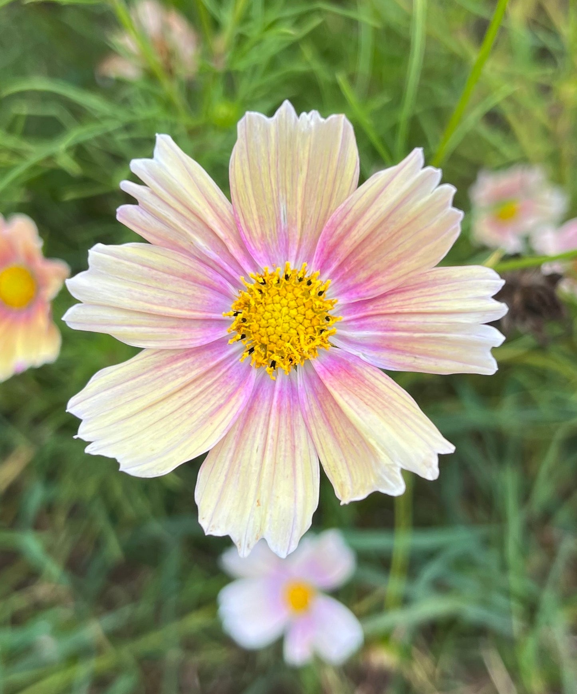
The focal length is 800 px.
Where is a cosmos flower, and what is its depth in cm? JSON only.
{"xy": [280, 324], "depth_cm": 12.9}
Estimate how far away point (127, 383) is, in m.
0.120
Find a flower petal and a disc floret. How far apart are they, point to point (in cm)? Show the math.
Flower petal: at (262, 472), depth ~ 12.3 cm
Disc floret: at (282, 318), depth ~ 12.9 cm
Difference in the image plane ~ 2.4 cm
Depth difference = 12.9 - 12.3 = 0.6 cm
Straight-line distance = sqrt(difference in the image plane**2 + depth difference**2) = sqrt(2.4**2 + 0.6**2) = 2.5 cm
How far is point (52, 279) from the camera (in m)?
0.146
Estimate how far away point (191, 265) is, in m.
0.124
